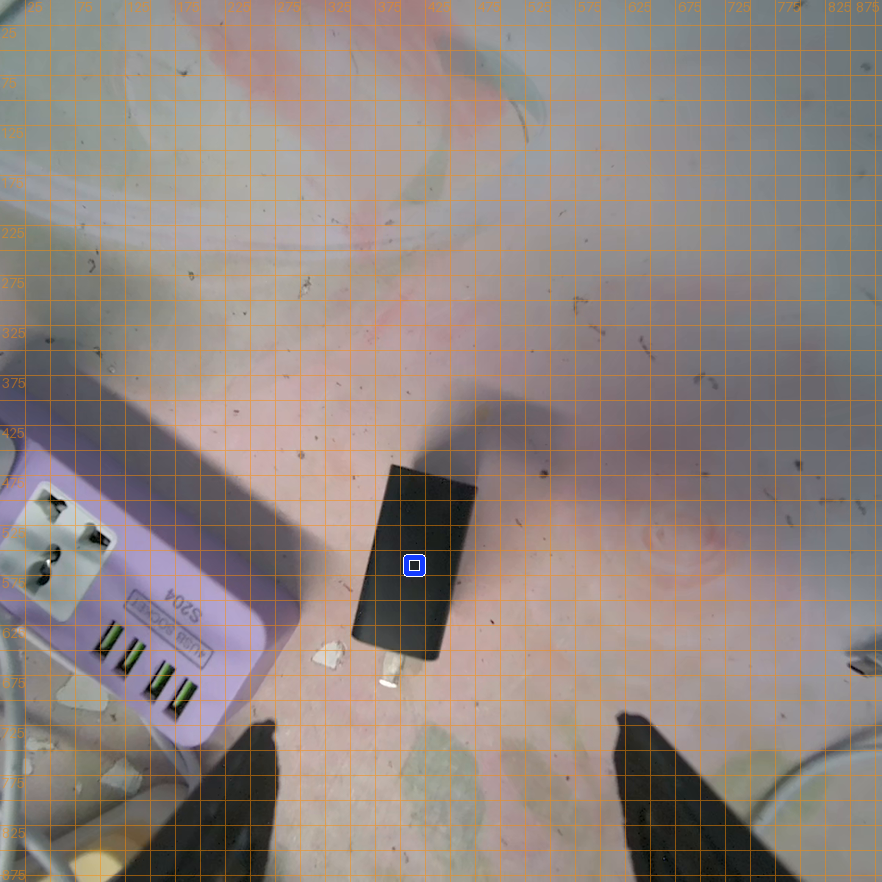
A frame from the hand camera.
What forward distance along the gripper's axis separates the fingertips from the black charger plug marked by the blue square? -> Along where the gripper points, the separation between its tips and the black charger plug marked by the blue square is 5.9 cm.
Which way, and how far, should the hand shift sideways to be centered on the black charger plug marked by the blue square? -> The off-center distance of the black charger plug marked by the blue square from the gripper centerline is 0.8 cm to the left.
